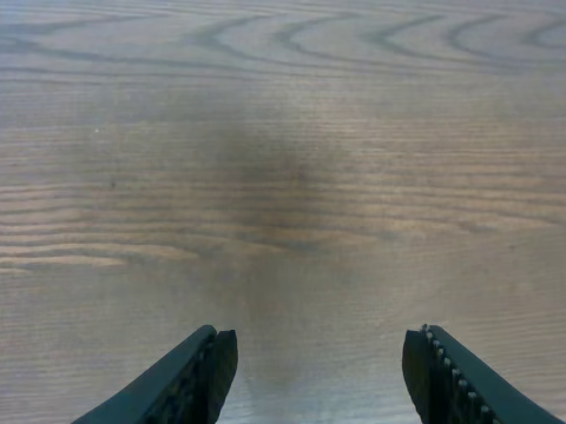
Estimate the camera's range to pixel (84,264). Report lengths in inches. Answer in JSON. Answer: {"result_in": 13.2}
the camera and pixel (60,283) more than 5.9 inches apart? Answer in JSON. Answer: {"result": true}
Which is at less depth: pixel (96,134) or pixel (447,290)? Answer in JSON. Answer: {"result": "pixel (447,290)"}
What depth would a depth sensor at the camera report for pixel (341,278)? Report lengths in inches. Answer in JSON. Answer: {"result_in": 13.0}
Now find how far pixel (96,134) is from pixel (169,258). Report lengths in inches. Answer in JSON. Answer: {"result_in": 5.8}
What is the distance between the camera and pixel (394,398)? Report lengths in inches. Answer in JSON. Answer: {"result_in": 11.6}
